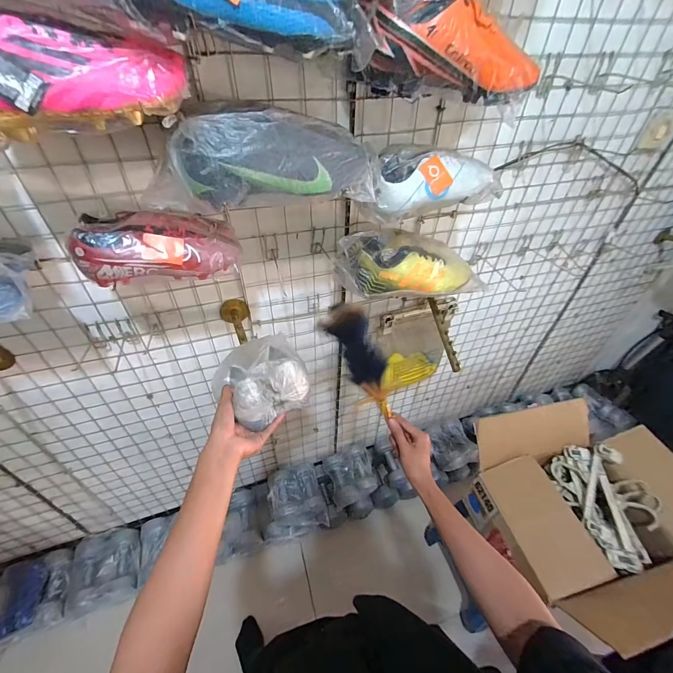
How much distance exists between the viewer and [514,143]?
763 mm

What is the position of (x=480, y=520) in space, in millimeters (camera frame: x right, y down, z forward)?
(392, 498, 903)

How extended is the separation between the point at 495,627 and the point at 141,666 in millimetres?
392

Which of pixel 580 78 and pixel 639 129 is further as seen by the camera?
pixel 639 129

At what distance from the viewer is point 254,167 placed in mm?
450

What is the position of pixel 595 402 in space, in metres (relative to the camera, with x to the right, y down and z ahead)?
(1.253, 0.322, 1.611)

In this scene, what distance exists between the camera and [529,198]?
0.88m

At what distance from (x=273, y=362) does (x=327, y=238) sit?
361mm

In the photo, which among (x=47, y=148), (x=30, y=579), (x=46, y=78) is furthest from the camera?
(x=30, y=579)

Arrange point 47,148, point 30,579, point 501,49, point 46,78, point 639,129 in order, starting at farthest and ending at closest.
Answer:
point 30,579 > point 639,129 > point 47,148 > point 501,49 > point 46,78

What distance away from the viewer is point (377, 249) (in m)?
0.63

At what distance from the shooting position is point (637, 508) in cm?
79.5

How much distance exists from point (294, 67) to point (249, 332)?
57.2cm

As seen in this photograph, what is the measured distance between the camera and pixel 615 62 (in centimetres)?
71.3

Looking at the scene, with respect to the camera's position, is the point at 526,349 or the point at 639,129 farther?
the point at 526,349

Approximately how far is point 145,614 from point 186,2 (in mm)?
601

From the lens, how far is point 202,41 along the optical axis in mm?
483

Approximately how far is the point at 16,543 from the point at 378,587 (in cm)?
132.7

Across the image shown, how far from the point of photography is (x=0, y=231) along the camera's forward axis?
56.0 centimetres

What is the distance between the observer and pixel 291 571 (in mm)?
1283

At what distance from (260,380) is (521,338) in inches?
47.37

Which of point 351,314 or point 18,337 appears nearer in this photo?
point 351,314

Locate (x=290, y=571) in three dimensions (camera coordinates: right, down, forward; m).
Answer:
(-0.177, 0.906, 1.284)
